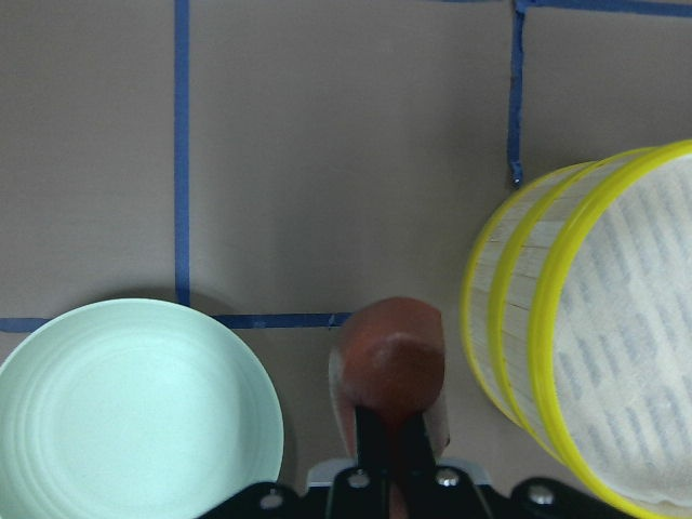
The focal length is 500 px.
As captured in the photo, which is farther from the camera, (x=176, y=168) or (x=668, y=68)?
(x=668, y=68)

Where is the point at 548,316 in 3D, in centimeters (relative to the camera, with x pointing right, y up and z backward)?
(10.5, -2.9, -26.3)

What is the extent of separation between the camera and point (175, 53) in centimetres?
35.1

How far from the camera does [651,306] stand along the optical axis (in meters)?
0.31

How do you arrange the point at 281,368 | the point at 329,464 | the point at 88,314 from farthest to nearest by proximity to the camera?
the point at 281,368 > the point at 88,314 > the point at 329,464

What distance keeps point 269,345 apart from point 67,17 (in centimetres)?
26.7

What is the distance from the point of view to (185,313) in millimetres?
339

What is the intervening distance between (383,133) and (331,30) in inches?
3.22

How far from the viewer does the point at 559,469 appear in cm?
40.6

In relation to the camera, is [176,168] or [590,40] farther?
[590,40]

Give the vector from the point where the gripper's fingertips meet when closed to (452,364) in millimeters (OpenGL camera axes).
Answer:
(68, -23, -229)

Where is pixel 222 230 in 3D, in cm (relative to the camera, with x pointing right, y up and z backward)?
(-9.2, 2.2, -36.3)

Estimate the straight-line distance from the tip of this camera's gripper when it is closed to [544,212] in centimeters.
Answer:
19.9

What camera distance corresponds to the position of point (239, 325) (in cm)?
36.9

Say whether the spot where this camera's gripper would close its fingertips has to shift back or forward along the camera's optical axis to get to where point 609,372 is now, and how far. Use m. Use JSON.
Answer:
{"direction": "forward", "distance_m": 0.146}

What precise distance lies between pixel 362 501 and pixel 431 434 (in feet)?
0.15

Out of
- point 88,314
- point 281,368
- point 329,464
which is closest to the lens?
point 329,464

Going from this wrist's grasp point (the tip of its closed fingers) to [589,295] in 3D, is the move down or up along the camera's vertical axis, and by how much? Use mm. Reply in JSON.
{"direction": "up", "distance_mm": 37}

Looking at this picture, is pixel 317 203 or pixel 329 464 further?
pixel 317 203

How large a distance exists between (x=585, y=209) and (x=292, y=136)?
0.666 feet

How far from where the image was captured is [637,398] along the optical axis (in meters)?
0.31

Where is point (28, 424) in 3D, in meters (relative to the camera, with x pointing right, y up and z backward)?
(-0.222, -0.113, -0.346)

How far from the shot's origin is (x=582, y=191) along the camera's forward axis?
280mm

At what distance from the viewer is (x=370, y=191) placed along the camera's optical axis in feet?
1.23

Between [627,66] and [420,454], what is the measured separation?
0.38 metres

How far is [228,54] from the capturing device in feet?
1.16

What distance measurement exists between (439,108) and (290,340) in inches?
8.09
